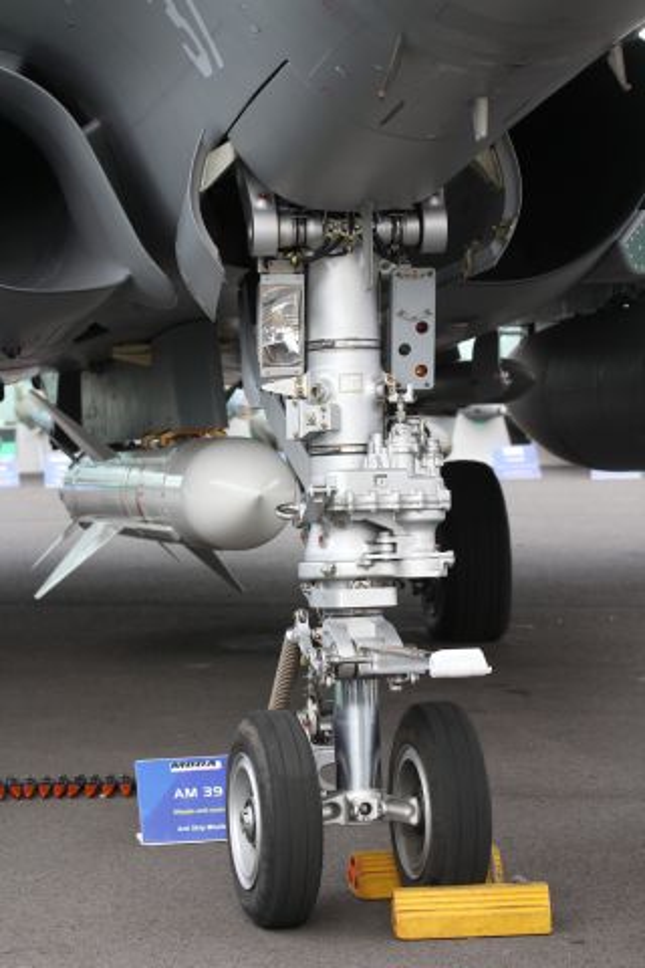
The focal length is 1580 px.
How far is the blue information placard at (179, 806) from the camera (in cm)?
427.3
